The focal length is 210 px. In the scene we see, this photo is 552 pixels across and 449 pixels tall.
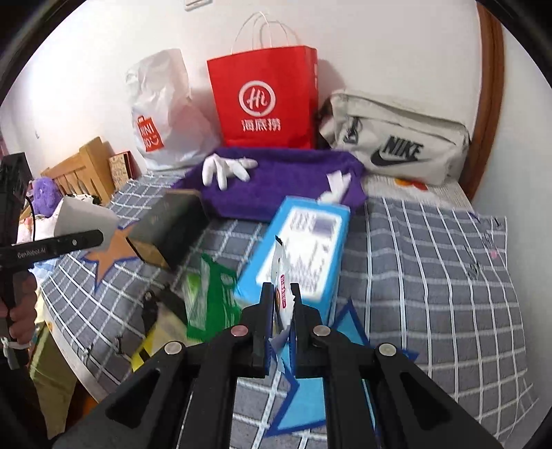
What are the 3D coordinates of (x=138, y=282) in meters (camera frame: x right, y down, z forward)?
(-0.219, 0.072, 0.269)

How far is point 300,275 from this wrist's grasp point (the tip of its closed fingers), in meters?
0.073

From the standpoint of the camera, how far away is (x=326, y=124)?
0.434 metres

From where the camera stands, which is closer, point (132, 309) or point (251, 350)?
point (251, 350)

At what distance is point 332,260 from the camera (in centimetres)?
21.1

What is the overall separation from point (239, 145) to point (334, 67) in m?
0.321

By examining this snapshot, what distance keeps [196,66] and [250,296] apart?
0.640 m

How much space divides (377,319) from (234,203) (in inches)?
10.28

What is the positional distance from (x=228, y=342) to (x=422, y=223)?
370 millimetres

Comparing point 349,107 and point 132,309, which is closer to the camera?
point 132,309

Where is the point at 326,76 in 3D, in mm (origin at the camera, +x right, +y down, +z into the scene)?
(117, -400, 418)

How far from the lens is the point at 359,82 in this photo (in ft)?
1.336

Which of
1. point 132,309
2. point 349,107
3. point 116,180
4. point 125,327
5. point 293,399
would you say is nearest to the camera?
point 293,399

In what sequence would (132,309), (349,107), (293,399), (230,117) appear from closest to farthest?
(293,399)
(132,309)
(349,107)
(230,117)

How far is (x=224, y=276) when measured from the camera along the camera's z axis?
0.247 meters

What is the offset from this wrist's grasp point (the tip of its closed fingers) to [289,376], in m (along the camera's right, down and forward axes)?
(0.008, 0.105, 0.050)

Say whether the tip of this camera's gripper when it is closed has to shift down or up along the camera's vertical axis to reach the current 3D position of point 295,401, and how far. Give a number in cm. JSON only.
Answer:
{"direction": "down", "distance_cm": 12.5}

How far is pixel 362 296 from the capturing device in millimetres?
237

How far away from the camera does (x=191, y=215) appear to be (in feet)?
0.998

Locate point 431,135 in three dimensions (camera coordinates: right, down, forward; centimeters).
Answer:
(32.5, -21.4, 33.5)

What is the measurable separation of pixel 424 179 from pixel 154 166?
0.710m

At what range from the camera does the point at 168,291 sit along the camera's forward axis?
0.258 m

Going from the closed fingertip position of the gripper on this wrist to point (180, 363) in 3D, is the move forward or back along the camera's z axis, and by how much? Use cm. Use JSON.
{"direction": "back", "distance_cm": 7.6}

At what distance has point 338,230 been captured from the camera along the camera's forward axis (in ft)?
0.776

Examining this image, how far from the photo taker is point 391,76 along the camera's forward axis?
367 mm

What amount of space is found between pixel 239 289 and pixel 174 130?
0.422 metres

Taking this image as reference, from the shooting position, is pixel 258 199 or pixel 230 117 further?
pixel 230 117
